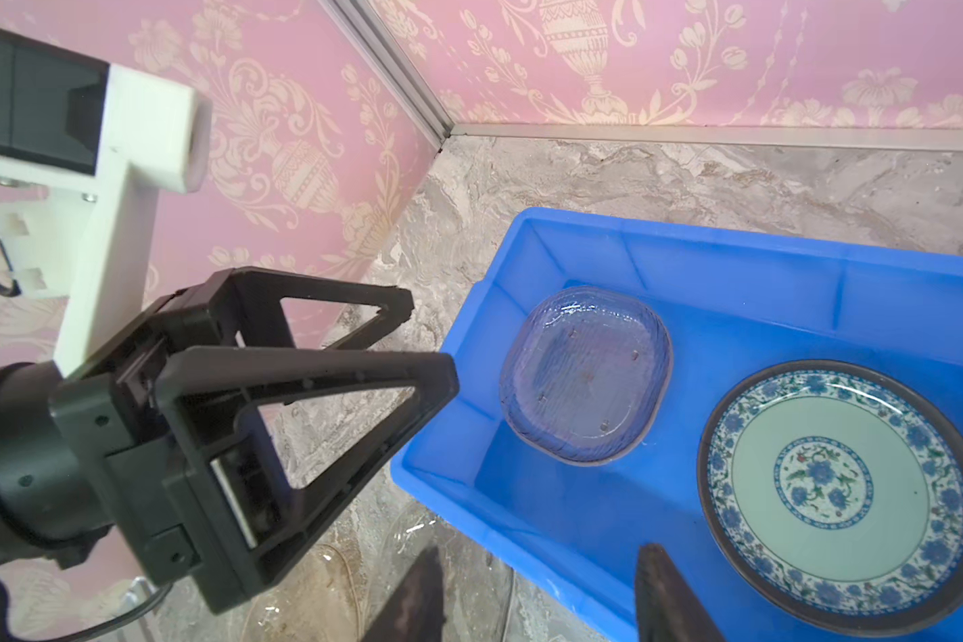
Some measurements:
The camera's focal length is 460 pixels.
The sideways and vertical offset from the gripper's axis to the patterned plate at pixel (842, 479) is 194 mm to the right and 129 mm down.
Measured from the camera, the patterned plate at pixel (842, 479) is 289 mm away.
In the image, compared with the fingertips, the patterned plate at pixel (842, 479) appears higher.
